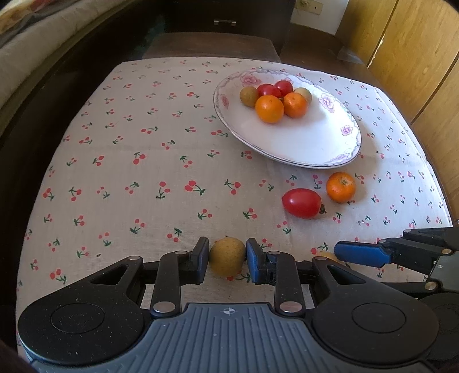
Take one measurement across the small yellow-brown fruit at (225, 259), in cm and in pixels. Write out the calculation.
Actual size ≈ 3.0 cm
Edge pixels: (219, 276), (234, 237)
Apparent size = sqrt((234 - 219)^2 + (276 - 237)^2) = 42 px
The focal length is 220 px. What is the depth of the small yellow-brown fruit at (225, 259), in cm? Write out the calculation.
Distance from the camera = focal length * actual size / apparent size = 220 * 3.0 / 42 = 15.7 cm
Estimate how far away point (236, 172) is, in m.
0.217
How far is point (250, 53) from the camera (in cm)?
37.1
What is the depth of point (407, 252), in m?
0.113
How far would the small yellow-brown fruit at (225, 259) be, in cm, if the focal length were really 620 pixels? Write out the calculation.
Distance from the camera = focal length * actual size / apparent size = 620 * 3.0 / 42 = 44.3 cm
